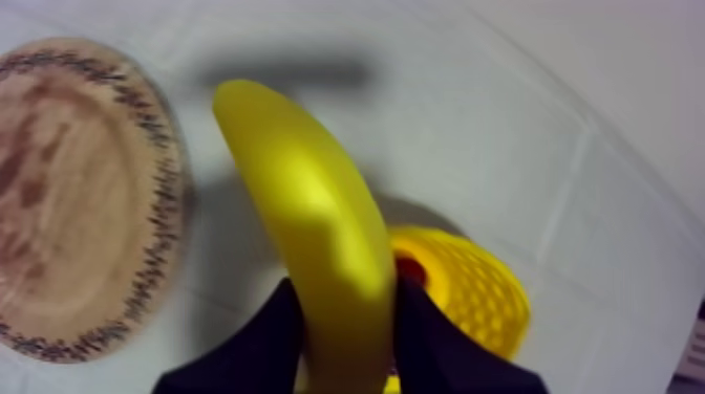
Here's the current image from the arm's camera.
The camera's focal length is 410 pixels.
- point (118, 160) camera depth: 0.303m
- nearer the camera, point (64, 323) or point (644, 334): point (64, 323)
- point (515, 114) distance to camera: 0.406m
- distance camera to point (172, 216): 0.312m
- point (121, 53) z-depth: 0.301m
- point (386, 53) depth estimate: 0.365m
